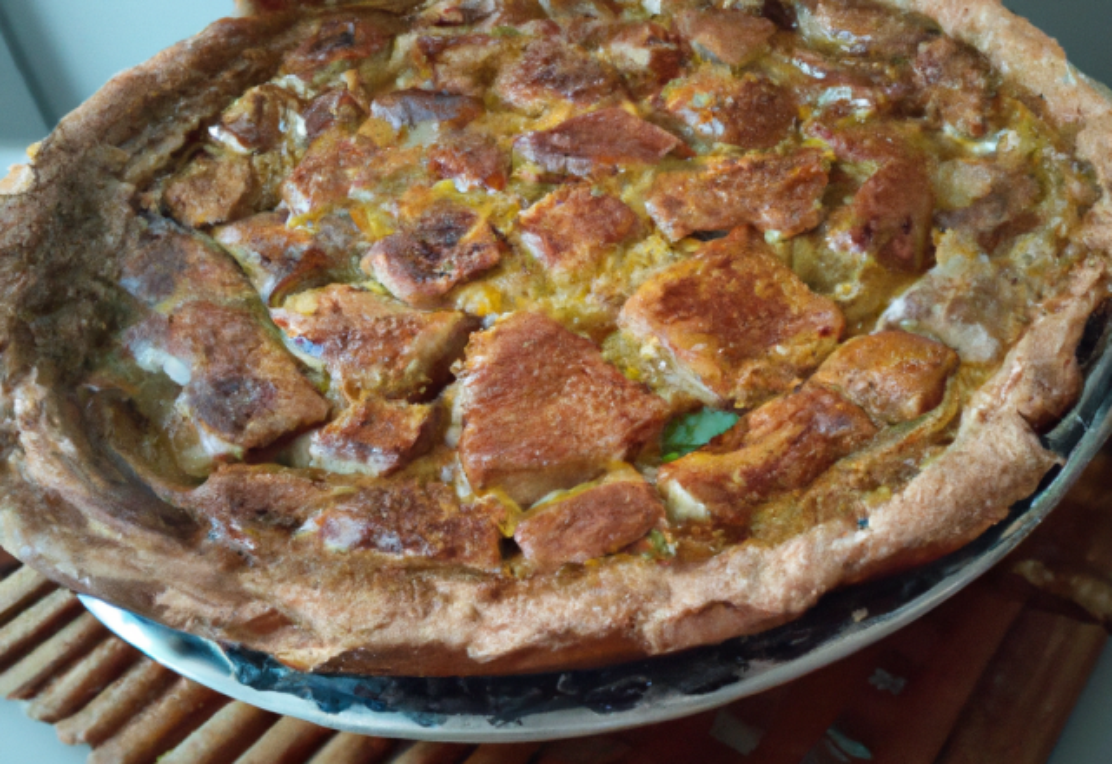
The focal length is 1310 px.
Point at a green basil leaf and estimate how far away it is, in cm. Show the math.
Pixel: (695, 431)
Edge pixels: (664, 447), (735, 414)
Span in the image = √((735 − 664)² + (447 − 414)²) = 78 px
Physical span ≈ 1.9 cm
Depth = focal length × physical span / span in the image = 1310 × 1.9 / 78 = 31.9 cm
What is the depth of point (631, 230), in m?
0.346
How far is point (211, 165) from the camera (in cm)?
37.5
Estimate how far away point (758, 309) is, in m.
0.326
